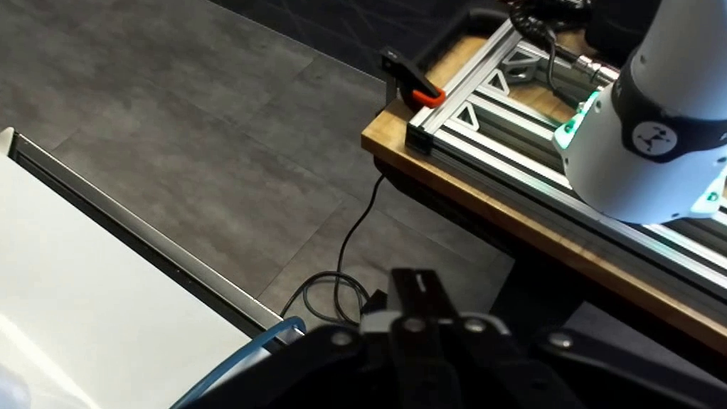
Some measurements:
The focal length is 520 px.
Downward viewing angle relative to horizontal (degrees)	55
